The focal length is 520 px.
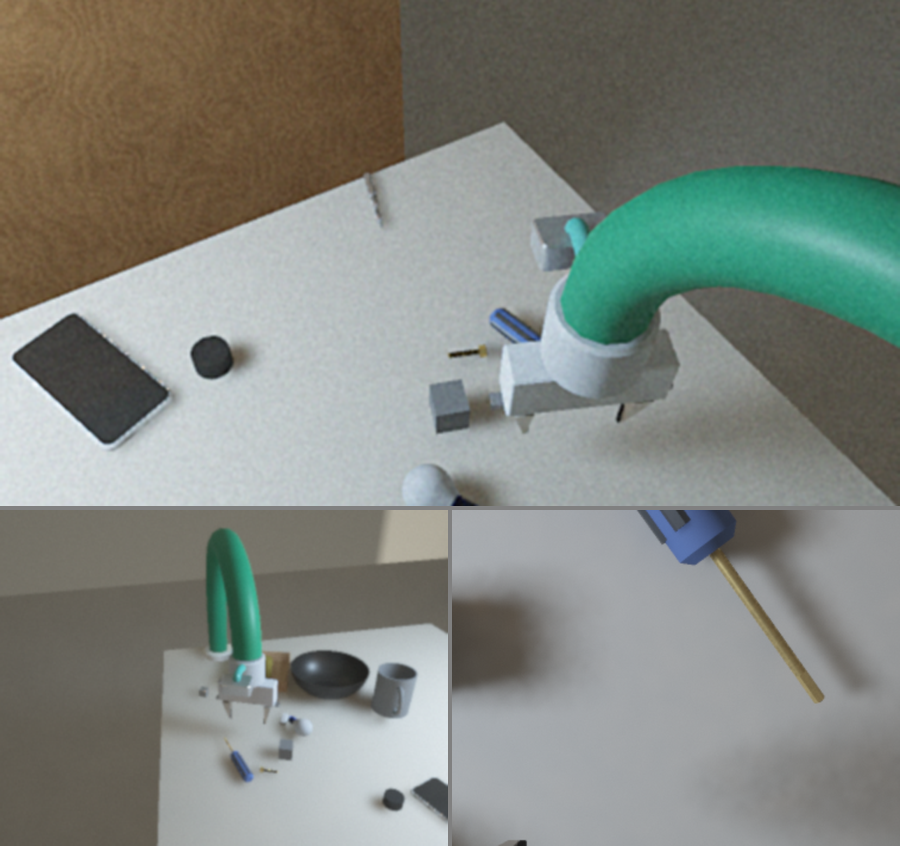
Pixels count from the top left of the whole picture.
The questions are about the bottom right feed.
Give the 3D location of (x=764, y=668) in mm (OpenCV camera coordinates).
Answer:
(27, -3, 160)

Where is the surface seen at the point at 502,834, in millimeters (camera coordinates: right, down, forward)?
(-56, 51, 170)

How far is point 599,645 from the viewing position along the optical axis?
159 millimetres

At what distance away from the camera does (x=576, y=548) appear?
15.3 centimetres

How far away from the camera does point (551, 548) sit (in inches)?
6.02

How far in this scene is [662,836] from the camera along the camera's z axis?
0.559 feet

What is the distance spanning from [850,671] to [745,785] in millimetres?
49

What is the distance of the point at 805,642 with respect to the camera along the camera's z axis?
0.519 ft

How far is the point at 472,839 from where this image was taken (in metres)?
0.171

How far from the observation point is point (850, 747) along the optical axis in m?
0.165

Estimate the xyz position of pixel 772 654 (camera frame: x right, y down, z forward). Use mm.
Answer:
(30, -7, 159)

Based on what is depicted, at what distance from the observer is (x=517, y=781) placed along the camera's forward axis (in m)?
0.167

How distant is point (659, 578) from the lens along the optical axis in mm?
155
